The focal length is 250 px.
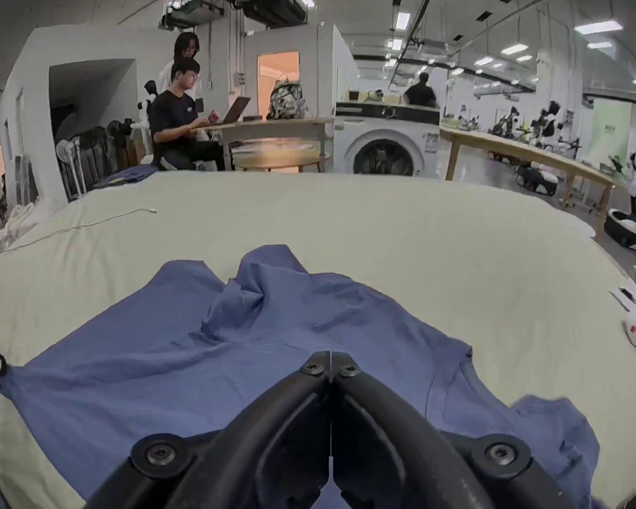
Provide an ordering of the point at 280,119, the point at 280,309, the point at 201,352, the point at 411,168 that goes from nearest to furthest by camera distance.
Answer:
the point at 201,352, the point at 280,309, the point at 411,168, the point at 280,119

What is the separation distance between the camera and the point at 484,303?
29.8 centimetres

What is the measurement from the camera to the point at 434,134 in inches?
44.25

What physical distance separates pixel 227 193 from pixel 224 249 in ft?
1.06

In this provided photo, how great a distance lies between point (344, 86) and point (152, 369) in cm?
773.1

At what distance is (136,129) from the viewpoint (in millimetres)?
3488

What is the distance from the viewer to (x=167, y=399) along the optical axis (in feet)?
0.65

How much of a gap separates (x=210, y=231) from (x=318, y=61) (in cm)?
628.1

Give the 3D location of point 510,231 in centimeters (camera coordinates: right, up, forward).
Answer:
(47.1, 5.4, 47.9)

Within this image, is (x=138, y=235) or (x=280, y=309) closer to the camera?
(x=280, y=309)

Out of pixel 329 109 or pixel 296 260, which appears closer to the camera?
pixel 296 260

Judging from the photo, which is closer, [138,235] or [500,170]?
[138,235]

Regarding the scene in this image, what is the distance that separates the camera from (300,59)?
4.78 m

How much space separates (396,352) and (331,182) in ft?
2.03

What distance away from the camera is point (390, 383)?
0.697 ft

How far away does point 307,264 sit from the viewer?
390 mm

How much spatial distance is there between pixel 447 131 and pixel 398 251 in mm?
1126

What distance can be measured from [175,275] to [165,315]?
0.270 feet

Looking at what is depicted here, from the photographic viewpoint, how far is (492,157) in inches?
194.15

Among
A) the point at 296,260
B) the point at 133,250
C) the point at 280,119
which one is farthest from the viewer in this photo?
the point at 280,119

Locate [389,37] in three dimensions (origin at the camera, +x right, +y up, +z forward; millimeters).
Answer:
(2126, 6691, 5367)

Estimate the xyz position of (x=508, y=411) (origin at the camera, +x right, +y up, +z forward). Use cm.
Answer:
(18.4, -15.7, 15.9)

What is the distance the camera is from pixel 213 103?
16.264 ft
